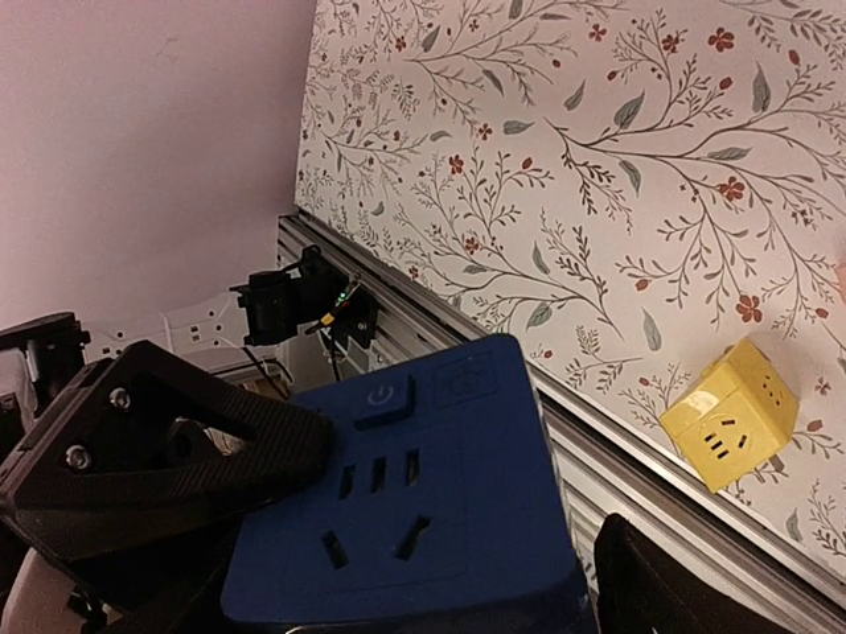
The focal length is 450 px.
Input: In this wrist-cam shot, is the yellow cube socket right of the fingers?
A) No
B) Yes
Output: B
